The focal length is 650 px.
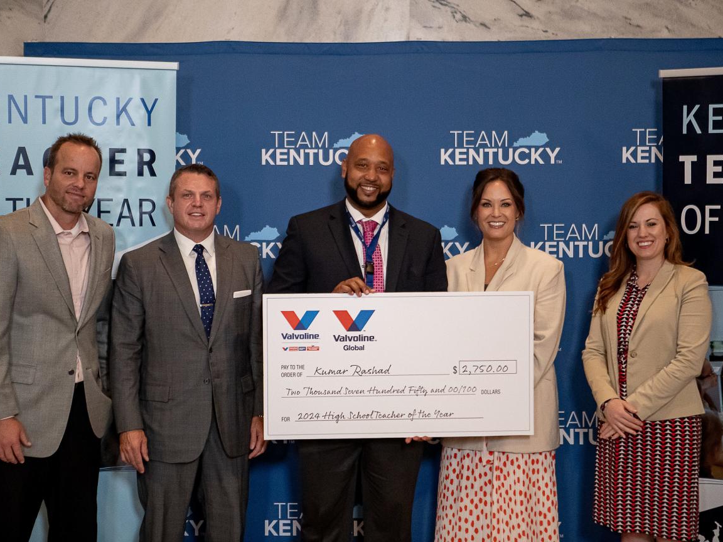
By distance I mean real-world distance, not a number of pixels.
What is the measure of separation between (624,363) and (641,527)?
66 centimetres

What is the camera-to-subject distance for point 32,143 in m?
2.98

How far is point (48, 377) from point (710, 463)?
9.93ft

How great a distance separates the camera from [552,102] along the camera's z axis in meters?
3.38

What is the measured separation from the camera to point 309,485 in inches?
103

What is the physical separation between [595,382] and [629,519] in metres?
0.56

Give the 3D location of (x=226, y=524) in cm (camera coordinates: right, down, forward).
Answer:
(-54, 101, 260)

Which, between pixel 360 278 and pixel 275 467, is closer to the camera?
pixel 360 278

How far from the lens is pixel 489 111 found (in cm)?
339

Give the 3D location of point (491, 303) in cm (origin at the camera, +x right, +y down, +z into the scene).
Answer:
(50, 13, 253)

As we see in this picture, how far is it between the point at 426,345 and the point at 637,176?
1.65 meters

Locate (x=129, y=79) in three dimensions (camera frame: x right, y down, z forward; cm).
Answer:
(-109, -89, 304)

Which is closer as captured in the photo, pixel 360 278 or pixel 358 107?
pixel 360 278

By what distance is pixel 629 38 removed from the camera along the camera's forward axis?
3403 millimetres

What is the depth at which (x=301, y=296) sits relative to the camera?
2471 mm

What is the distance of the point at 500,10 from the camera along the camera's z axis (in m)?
3.48

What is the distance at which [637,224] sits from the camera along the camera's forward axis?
2780 millimetres

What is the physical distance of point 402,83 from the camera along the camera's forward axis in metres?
3.37

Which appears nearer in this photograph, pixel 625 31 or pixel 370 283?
pixel 370 283

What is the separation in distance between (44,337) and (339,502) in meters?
1.31

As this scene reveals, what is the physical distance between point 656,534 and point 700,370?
0.69 m
